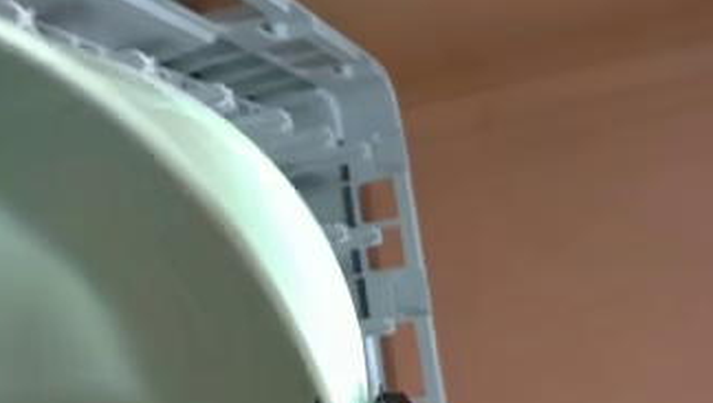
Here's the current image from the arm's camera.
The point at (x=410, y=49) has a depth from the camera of 55.0 centimetres.
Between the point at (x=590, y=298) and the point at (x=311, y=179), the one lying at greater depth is the point at (x=590, y=298).
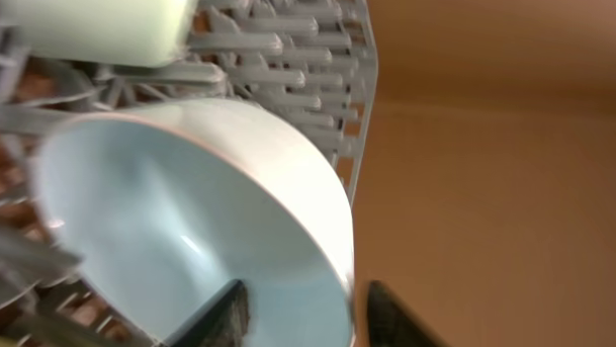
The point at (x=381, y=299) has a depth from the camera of 7.7 centimetres.
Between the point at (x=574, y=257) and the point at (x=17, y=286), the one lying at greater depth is the point at (x=574, y=257).
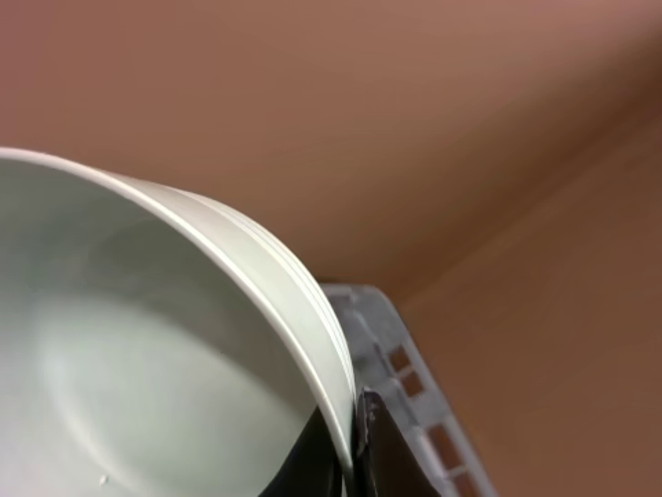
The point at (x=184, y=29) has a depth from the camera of 21.2 centimetres.
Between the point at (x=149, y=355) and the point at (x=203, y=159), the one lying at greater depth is the point at (x=203, y=159).
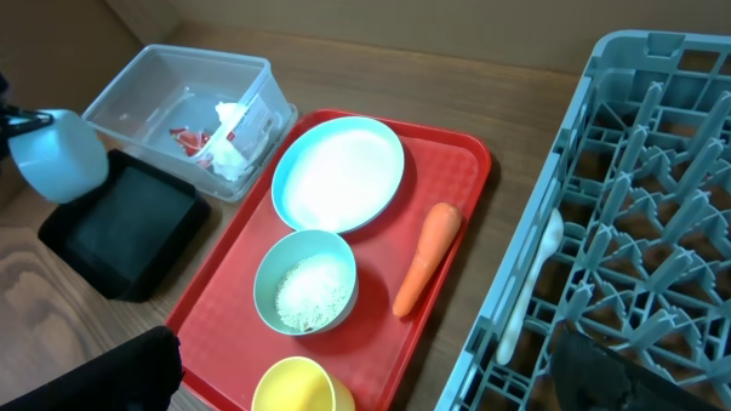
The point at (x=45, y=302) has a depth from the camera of 59.1 centimetres.
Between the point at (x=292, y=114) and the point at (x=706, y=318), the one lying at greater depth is the point at (x=292, y=114).
